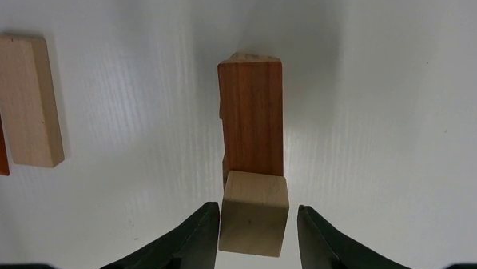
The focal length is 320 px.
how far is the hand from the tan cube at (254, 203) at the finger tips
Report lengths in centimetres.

1.3 centimetres

